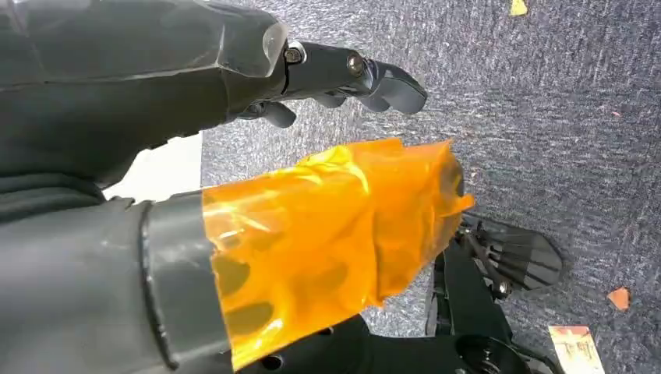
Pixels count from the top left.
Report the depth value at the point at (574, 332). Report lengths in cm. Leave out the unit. 47.2
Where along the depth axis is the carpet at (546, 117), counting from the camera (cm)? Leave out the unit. 46.7
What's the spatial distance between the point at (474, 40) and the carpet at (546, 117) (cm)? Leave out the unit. 16.4
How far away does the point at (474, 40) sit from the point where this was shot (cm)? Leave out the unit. 52.3
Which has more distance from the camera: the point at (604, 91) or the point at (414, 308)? point at (414, 308)
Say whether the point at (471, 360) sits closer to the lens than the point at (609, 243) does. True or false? True
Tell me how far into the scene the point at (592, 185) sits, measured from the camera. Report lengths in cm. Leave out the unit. 44.1
